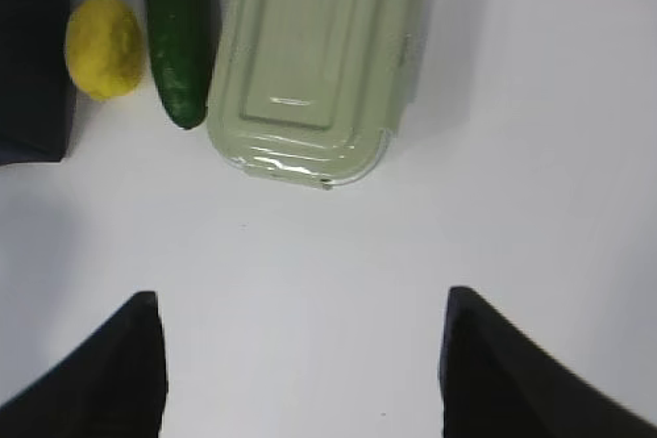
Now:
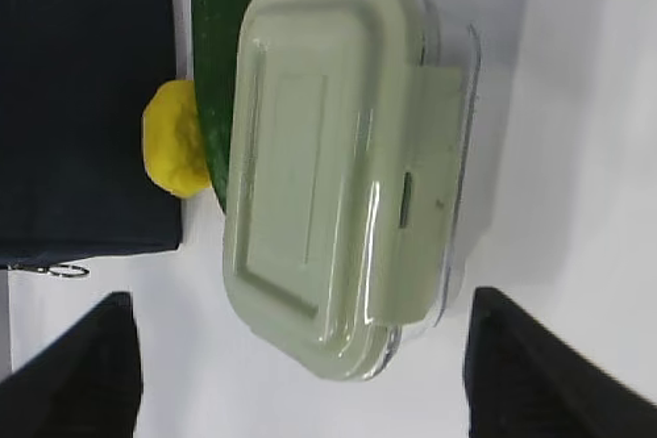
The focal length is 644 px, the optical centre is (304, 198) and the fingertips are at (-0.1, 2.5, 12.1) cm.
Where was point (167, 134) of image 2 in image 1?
[104, 34]
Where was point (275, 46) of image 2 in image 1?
out of view
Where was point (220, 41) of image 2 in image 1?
out of view
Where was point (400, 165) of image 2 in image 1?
[403, 29]
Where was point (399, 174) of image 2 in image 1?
[401, 35]
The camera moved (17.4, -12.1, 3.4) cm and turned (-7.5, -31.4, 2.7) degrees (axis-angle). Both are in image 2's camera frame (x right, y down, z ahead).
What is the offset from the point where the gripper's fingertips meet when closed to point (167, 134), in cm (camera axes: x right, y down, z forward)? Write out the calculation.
Match in image 1: (104, 34)
Lens distortion: small
Without the rotation = (104, 34) rotated by (7.5, 31.4, -2.7) degrees = (456, -56)
Shift in x = 456 − 167 = 289 px
Pixels from centre = 456 − 304 = 152 px
Depth = (focal length × move right − pixels from centre × move ahead) / shift = (644 × 17.4 − 152 × 3.4) / 289 = (11205.6 − 516.8) / 289 = 10688.8 / 289 = 37.0 cm
Right of the camera = (x − centre x) × depth / focal length = (167 − 304) × 37.0 / 644 = -7.9 cm
Down from the camera = (y − centre y) × depth / focal length = (134 − 198) × 37.0 / 644 = -3.7 cm
From the fingertips = (right, down, depth) − fingertips = (-7.9, -3.7, 37.0) − (-0.1, 2.5, 12.1) = (-7.8, -6.2, 24.9) cm
Would closing now pinch that exact spot? no
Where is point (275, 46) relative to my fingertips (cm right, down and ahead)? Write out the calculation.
Match in image 1: out of view, so can't triangulate
Estimated depth ≈ 24.7 cm
Right of the camera = (x − centre x) × depth / focal length = (275 − 304) × 24.7 / 644 = -1.1 cm
Down from the camera = (y − centre y) × depth / focal length = (46 − 198) × 24.7 / 644 = -5.8 cm
From the fingertips = (right, down, depth) − fingertips = (-1.1, -5.8, 24.7) − (-0.1, 2.5, 12.1) = (-1.0, -8.3, 12.6) cm
Would closing now pinch that exact spot? no
